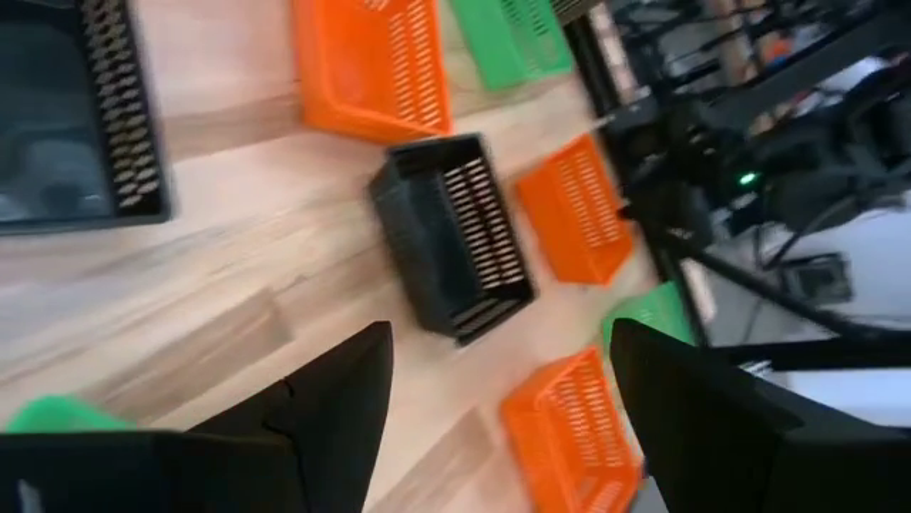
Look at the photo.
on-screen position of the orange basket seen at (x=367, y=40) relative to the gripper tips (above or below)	above
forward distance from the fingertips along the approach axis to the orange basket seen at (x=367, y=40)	35.1cm
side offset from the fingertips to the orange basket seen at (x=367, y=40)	left by 9.3cm
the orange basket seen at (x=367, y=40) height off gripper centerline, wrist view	up by 10.0cm
